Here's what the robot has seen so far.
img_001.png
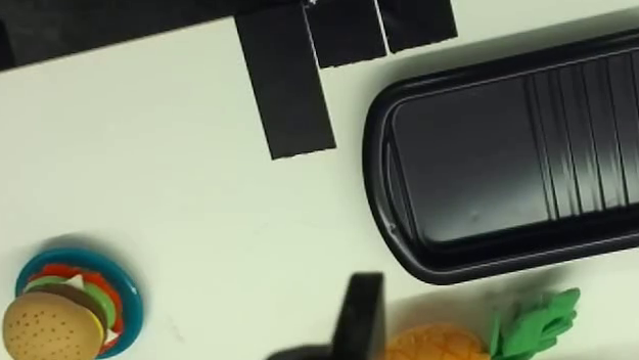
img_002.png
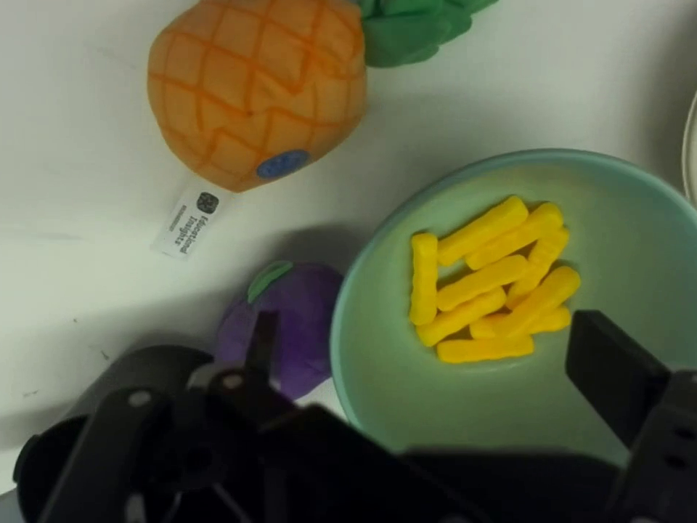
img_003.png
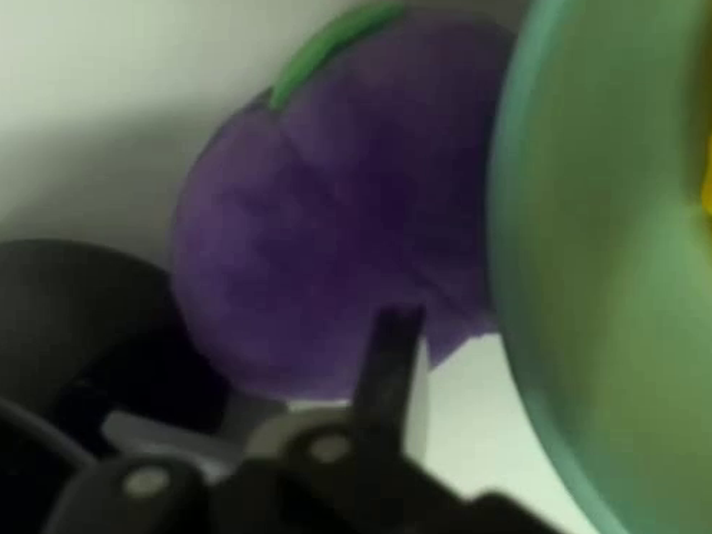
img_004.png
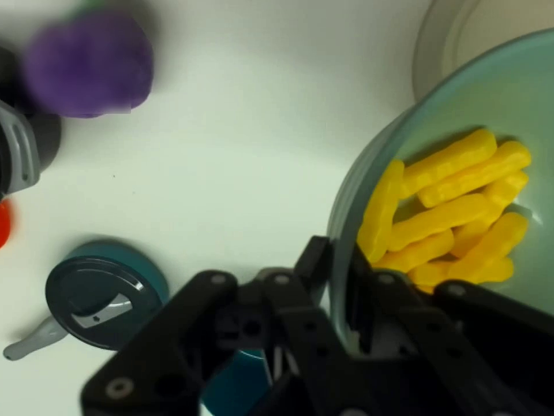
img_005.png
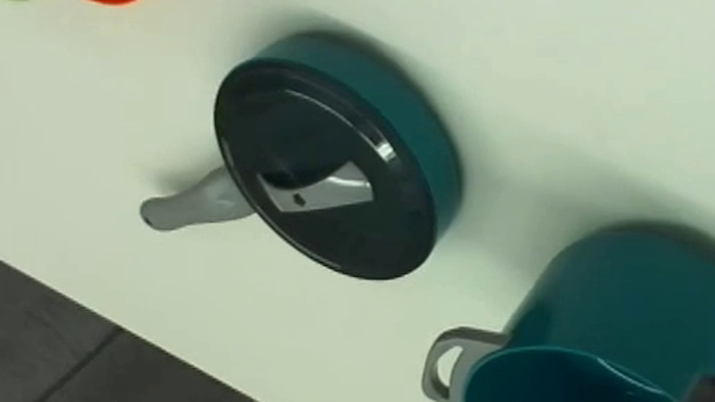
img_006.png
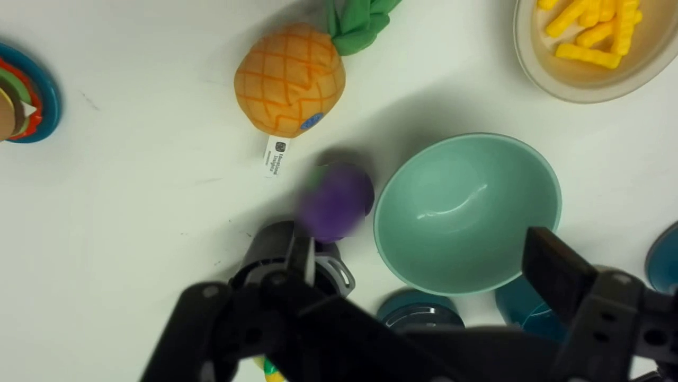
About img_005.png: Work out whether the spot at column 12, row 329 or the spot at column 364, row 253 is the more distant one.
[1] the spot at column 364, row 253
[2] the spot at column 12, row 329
[2] the spot at column 12, row 329
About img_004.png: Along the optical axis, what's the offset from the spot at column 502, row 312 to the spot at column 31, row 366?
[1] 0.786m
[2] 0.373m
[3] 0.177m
[2] 0.373m
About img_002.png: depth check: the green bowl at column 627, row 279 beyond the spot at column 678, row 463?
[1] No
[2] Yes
[2] Yes
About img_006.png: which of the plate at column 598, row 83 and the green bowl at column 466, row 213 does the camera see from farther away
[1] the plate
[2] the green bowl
[2] the green bowl
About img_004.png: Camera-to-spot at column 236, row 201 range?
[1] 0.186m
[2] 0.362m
[2] 0.362m
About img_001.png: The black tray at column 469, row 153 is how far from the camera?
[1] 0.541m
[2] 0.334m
[1] 0.541m
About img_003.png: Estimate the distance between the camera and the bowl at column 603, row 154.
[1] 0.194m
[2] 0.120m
[1] 0.194m
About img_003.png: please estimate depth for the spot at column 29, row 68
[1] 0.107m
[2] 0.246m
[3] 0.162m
[2] 0.246m
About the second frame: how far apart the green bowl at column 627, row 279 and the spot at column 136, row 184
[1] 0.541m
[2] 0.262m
[2] 0.262m
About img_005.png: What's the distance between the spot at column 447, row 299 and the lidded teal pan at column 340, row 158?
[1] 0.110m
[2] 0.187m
[1] 0.110m
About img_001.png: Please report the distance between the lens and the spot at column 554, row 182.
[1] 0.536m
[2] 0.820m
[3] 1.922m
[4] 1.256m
[1] 0.536m
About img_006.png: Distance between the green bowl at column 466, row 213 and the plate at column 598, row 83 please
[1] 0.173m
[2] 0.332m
[1] 0.173m
